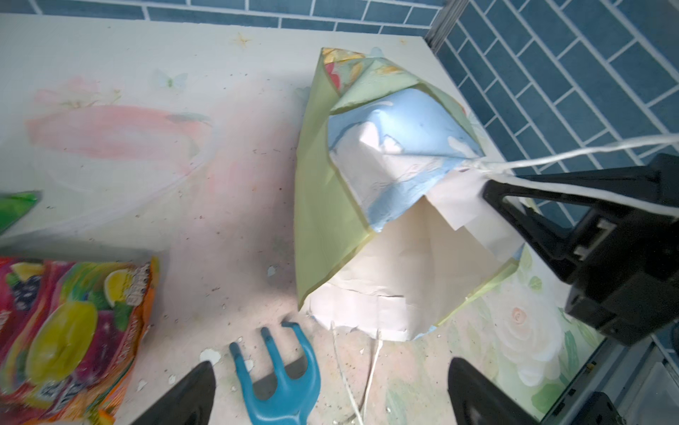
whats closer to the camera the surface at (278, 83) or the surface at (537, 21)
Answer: The surface at (278, 83).
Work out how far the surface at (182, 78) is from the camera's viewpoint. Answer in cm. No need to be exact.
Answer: 33 cm.
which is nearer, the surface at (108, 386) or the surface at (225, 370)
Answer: The surface at (108, 386).
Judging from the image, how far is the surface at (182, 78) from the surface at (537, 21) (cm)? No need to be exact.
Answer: 65 cm.
